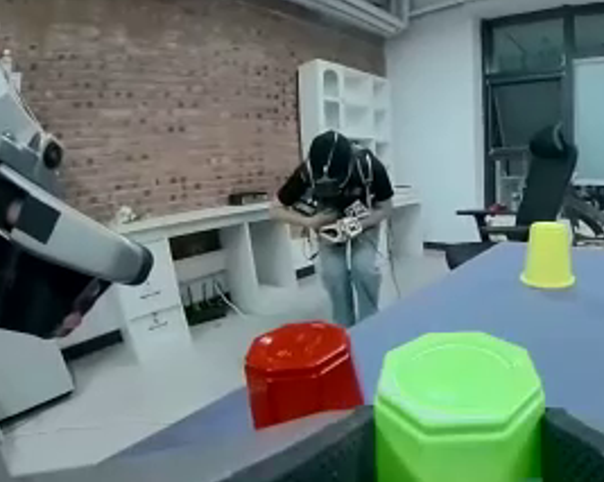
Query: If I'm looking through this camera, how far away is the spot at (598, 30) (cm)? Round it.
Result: About 210 centimetres.
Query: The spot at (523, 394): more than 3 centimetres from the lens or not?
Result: Yes.
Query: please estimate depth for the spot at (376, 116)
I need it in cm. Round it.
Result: About 344 centimetres.
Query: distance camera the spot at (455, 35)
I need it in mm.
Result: About 3005 millimetres.
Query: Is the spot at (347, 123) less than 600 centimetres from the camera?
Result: Yes.
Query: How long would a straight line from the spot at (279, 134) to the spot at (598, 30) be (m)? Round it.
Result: About 3.21 metres.
